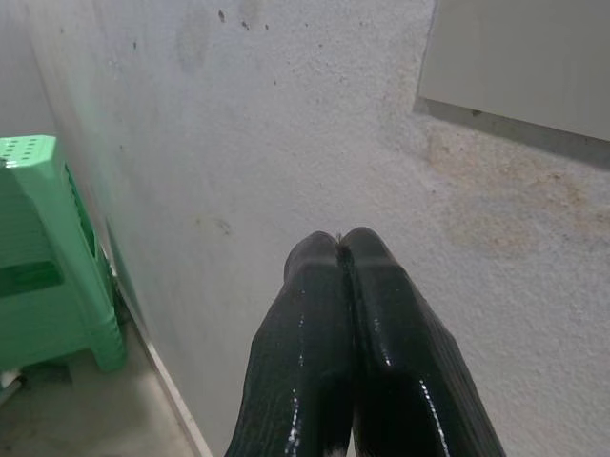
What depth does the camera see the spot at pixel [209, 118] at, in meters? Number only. 0.335
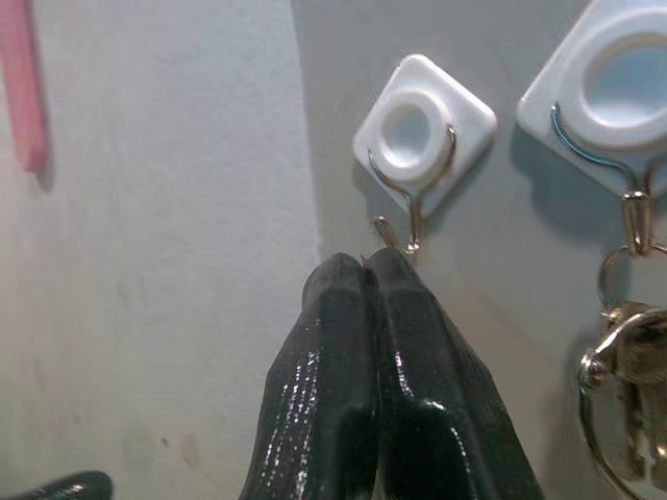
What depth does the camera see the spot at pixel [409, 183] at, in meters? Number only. 0.137
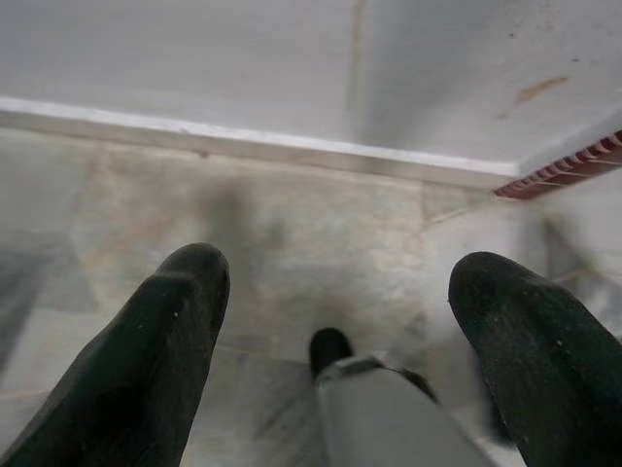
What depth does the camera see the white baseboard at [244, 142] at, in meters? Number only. 0.601
